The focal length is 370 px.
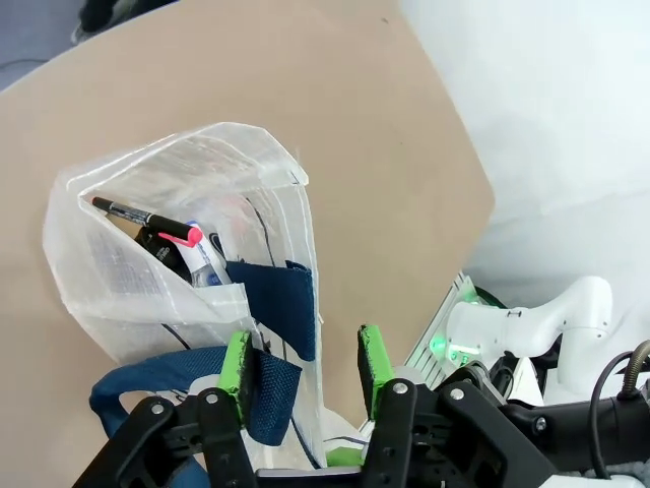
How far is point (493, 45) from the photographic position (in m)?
0.885

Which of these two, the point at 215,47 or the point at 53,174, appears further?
the point at 215,47

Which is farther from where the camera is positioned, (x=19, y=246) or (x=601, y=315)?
(x=601, y=315)

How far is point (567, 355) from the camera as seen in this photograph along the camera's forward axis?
584 millimetres

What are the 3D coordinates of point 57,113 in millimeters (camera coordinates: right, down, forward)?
(-258, -131, 271)

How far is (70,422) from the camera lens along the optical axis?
264 mm

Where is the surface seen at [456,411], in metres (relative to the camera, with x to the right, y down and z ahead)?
(0.037, 0.045, 0.091)

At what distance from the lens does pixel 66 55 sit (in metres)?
0.272

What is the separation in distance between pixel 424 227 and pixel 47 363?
1.807 ft

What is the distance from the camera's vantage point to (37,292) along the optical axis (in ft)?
0.851

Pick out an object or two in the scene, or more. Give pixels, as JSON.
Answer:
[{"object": "handle", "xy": [266, 306]}]

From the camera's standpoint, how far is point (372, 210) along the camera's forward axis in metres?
0.513

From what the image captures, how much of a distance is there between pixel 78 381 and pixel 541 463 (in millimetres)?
359

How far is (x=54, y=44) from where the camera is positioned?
0.889 meters

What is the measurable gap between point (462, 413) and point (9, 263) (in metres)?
0.357

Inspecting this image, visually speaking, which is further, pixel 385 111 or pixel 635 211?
pixel 635 211

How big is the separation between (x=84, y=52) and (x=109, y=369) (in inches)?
12.62

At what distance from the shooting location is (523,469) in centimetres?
6.6
